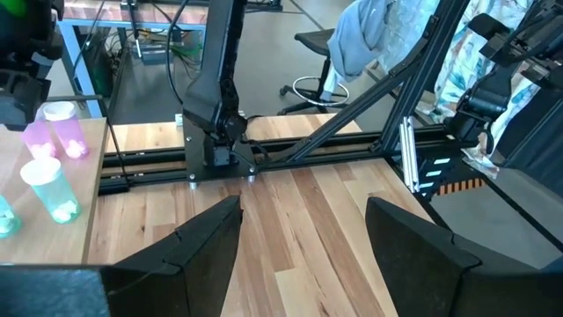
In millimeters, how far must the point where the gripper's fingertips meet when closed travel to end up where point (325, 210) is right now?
412

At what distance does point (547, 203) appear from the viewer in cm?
193.5

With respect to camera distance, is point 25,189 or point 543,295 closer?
point 543,295

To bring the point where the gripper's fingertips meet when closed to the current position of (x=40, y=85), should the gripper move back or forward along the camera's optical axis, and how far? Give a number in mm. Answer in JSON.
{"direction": "forward", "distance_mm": 118}

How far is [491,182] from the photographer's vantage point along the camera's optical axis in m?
2.012

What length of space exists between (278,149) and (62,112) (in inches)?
15.02

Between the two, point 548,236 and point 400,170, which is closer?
point 400,170

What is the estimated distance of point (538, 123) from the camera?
1.975 metres

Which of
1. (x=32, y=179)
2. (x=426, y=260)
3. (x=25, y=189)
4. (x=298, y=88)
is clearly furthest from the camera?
(x=298, y=88)

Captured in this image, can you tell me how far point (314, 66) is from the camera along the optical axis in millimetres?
2759

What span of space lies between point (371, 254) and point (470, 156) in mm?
2231

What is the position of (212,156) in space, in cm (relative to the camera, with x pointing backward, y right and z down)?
(-50.9, -12.6, -0.8)

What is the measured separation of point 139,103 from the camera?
2.002 metres

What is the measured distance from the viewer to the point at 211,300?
0.241ft

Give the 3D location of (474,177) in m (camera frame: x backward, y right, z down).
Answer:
(-2.015, 1.365, 0.118)

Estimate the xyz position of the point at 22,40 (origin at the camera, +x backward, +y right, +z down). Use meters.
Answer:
(-0.214, -0.198, -0.091)

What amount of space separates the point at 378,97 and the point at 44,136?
19.22 inches

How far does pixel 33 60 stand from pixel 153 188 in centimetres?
30.4

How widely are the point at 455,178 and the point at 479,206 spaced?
0.777ft

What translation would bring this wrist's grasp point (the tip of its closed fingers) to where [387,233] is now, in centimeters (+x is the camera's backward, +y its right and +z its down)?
(2.0, 2.3, 0.4)

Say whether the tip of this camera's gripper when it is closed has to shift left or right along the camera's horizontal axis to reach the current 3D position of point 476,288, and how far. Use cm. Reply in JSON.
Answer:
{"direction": "right", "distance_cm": 2.8}

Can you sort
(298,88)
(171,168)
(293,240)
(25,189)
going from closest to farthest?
(25,189) < (293,240) < (171,168) < (298,88)

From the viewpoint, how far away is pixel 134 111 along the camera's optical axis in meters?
1.926

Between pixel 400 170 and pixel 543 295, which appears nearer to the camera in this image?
pixel 543 295

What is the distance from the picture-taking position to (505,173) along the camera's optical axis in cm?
214.6

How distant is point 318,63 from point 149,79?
155.0 cm

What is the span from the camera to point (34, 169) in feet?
0.765
